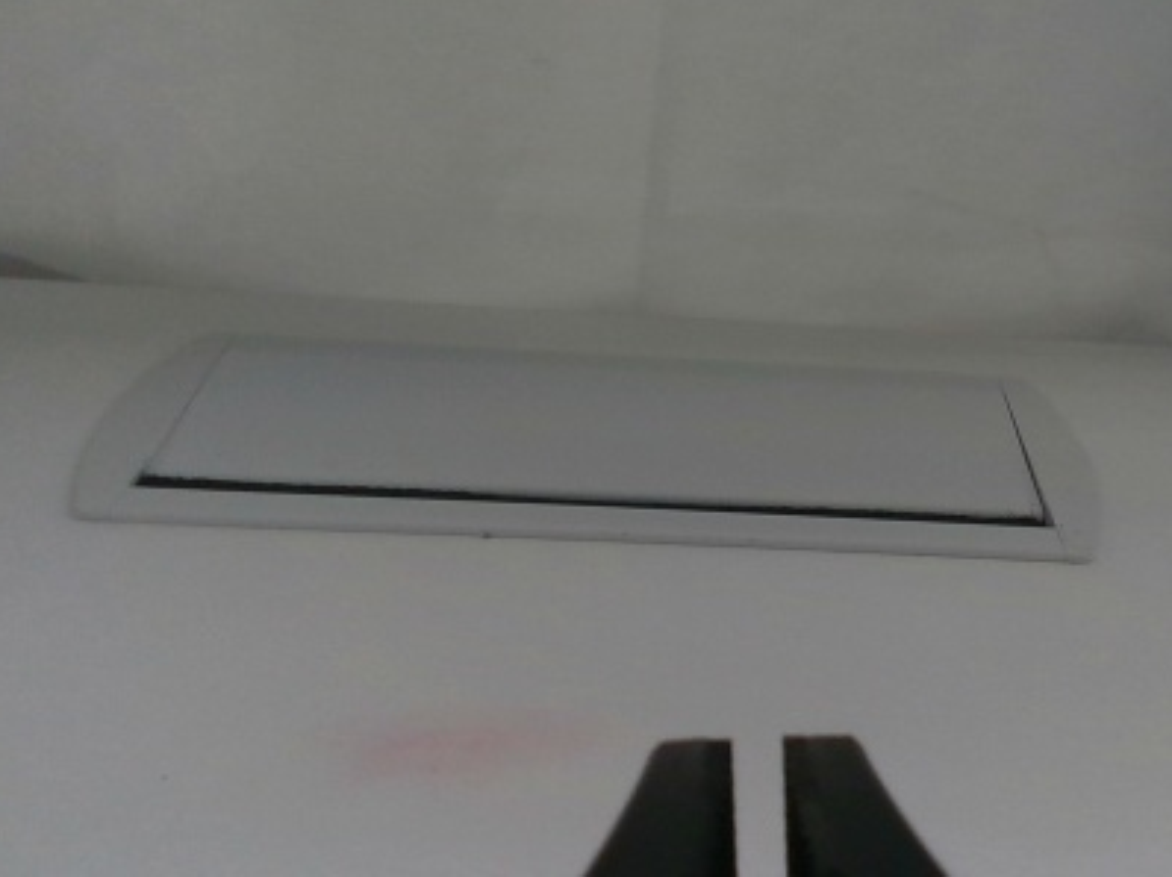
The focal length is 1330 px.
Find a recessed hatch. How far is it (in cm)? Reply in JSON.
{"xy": [278, 434], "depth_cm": 45.4}
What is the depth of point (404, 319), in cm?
54.2
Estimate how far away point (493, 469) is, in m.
0.45
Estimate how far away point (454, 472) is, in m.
0.44
